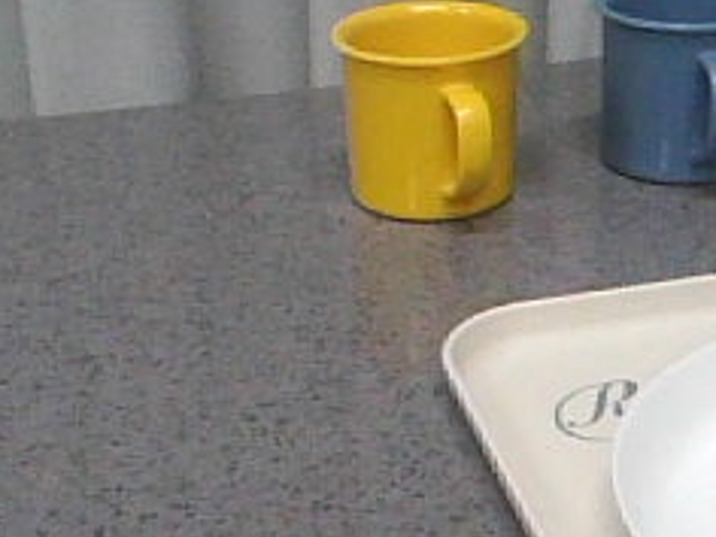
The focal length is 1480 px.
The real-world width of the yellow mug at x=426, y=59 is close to 6.6 cm.
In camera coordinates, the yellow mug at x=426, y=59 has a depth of 55.1 cm.
